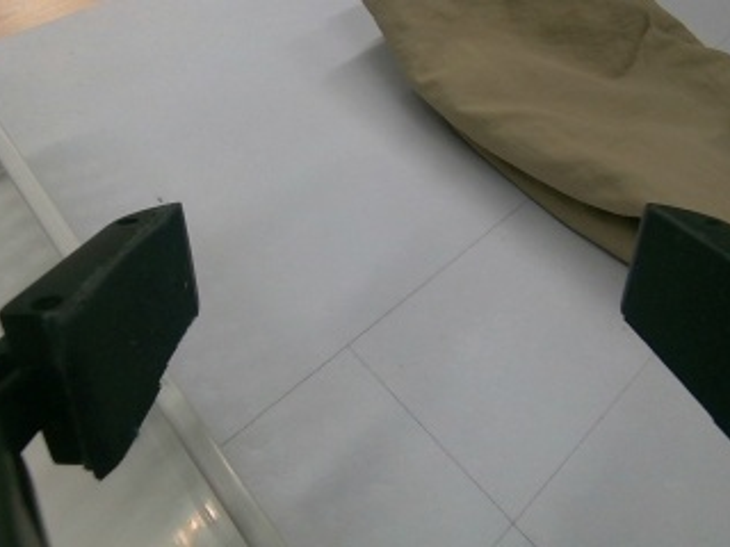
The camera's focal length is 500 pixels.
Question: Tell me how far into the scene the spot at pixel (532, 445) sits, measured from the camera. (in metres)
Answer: 0.191 metres

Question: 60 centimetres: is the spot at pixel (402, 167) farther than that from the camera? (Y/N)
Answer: N

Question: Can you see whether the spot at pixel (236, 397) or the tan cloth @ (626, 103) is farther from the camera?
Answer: the tan cloth @ (626, 103)

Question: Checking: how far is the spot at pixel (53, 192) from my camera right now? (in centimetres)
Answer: 24.8 centimetres

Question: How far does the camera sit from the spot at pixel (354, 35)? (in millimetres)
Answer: 327 millimetres

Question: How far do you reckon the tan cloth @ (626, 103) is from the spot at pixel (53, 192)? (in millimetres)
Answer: 292 millimetres

